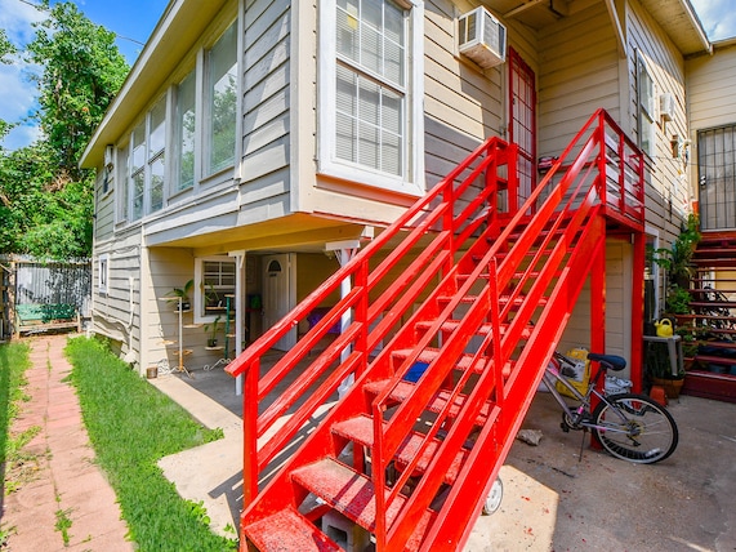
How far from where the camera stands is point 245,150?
139 inches

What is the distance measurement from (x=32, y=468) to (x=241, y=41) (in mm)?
3996

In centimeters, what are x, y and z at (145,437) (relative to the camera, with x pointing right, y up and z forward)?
(-199, -145, 352)

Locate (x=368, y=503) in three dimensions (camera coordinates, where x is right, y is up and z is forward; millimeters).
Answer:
(-1, -1100, 1904)

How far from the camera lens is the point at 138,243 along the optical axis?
249 inches

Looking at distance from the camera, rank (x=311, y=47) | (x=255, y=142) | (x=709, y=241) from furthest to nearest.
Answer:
(x=709, y=241)
(x=255, y=142)
(x=311, y=47)

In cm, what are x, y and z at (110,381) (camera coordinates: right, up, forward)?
(-354, -144, 541)

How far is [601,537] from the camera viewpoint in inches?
90.4

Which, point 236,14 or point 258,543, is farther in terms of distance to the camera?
point 236,14

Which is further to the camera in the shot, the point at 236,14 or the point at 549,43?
the point at 549,43

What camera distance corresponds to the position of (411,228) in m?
3.57

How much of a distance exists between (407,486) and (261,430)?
110 centimetres

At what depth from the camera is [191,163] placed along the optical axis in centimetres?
488

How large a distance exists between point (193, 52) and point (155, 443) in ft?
14.1

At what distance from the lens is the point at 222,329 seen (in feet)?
22.0

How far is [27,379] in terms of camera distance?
568 centimetres

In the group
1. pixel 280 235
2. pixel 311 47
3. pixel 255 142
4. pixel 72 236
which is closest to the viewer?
pixel 311 47

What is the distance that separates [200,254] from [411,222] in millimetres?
4001

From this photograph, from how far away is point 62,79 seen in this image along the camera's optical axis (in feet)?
43.5

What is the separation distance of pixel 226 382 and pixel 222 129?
131 inches

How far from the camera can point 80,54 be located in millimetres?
13081

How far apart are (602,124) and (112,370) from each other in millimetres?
7130

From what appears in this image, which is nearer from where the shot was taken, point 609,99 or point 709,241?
point 609,99
